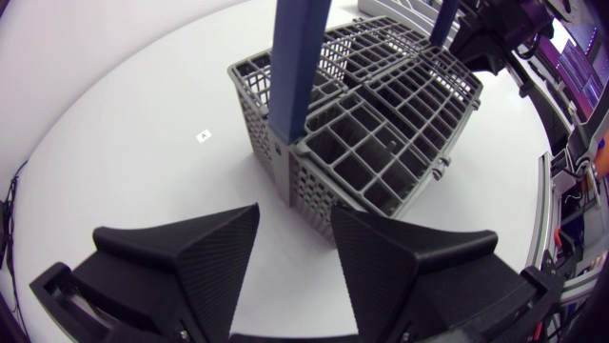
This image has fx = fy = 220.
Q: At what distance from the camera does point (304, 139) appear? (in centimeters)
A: 12.1
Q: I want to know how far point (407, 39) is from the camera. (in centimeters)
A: 18.2
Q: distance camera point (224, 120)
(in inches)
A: 10.6
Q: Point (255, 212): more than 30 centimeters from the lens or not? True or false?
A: false
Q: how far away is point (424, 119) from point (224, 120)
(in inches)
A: 9.1
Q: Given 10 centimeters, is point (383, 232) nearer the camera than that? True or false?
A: true
